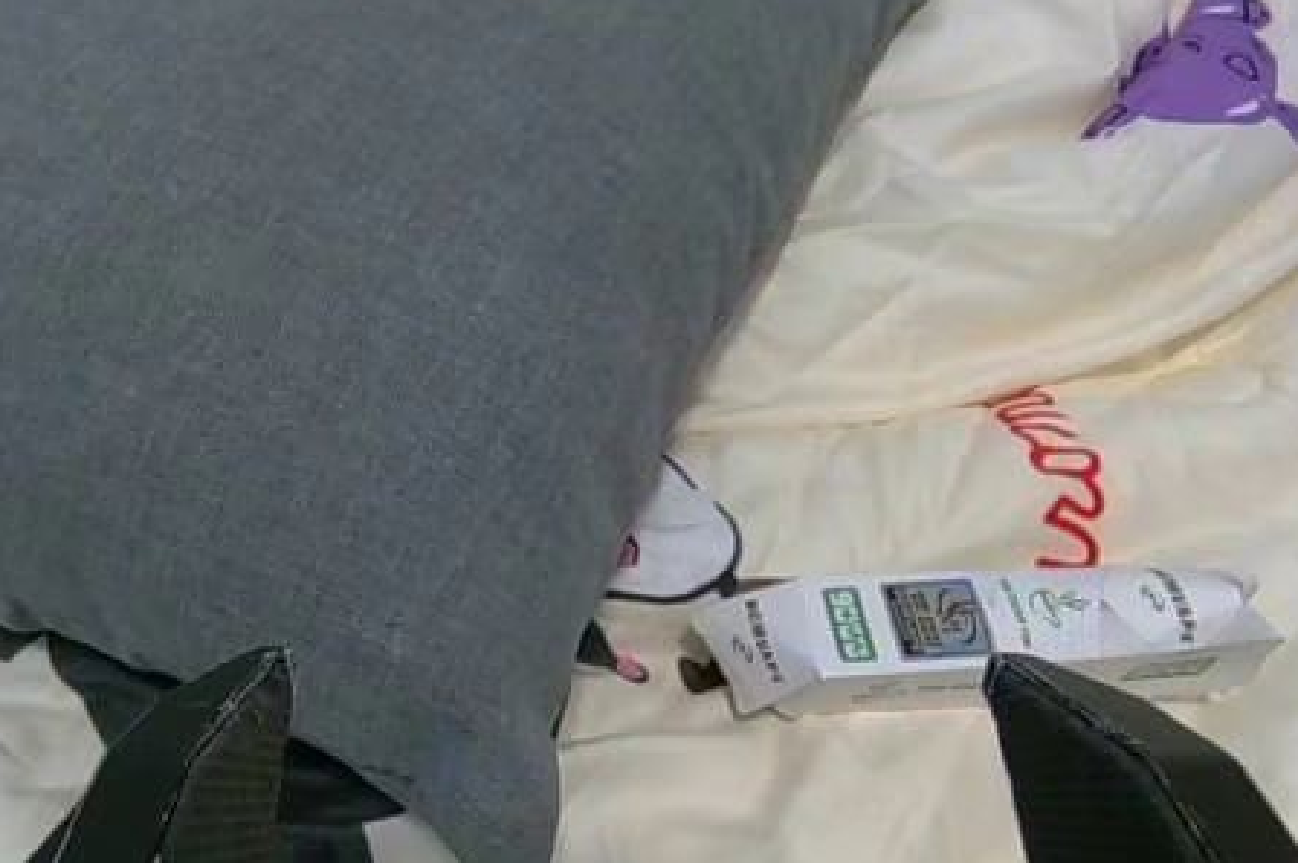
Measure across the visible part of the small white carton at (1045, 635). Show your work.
Actual size ≈ 14.7 cm
Edge pixels: (712, 648), (1270, 627)
Size in pixels = sqrt((1270 - 712)^2 + (648 - 627)^2) = 558 px
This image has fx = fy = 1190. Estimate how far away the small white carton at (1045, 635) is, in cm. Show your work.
Depth = focal length * actual size / size in pixels = 1190 * 14.7 / 558 = 31.3 cm
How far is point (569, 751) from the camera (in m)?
0.306
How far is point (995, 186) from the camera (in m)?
0.431
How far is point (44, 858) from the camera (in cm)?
7.9
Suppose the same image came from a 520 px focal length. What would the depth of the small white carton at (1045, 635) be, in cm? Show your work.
Depth = focal length * actual size / size in pixels = 520 * 14.7 / 558 = 13.7 cm
